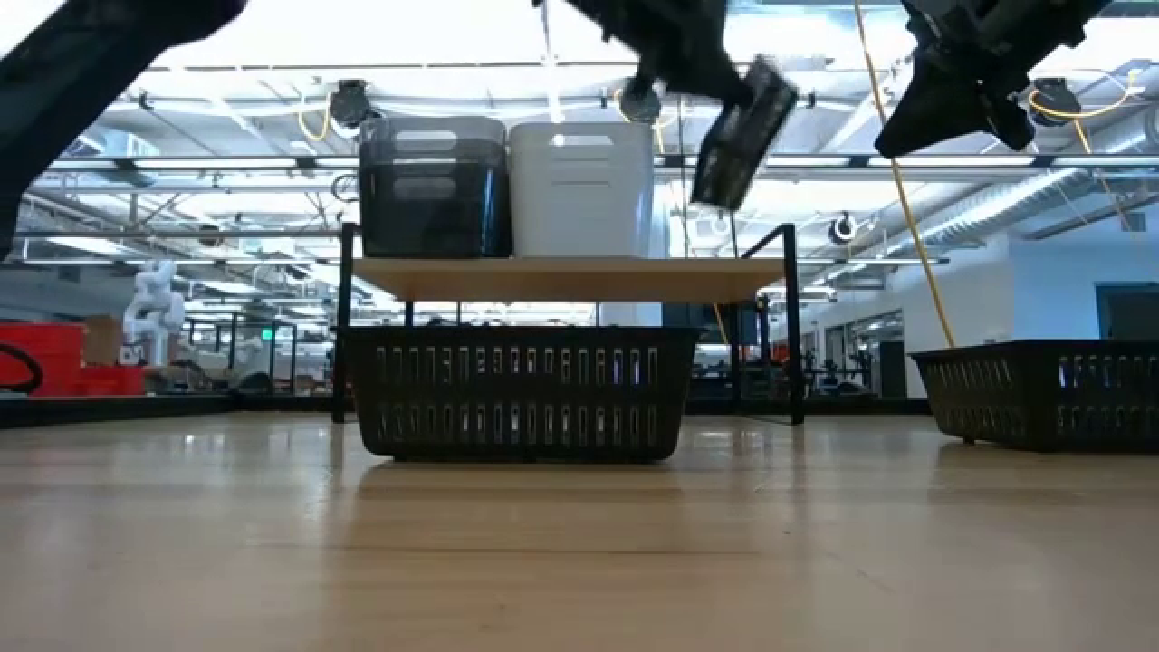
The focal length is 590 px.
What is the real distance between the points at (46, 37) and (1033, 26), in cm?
68.5
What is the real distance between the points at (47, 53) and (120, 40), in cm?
4.2
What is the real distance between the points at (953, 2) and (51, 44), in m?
0.603
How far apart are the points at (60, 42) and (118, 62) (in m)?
0.031
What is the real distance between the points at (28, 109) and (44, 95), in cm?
1.3
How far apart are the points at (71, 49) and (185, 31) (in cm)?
7.5
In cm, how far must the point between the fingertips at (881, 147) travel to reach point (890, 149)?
0.7
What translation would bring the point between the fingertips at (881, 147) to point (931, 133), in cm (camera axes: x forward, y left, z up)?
-2.2, -3.1, 0.5
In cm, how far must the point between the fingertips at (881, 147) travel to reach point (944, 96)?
6.1
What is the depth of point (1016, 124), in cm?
48.6
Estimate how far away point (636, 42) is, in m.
0.510
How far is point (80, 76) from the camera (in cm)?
39.4
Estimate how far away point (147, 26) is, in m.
0.413
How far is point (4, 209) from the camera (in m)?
0.403
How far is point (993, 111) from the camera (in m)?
0.503
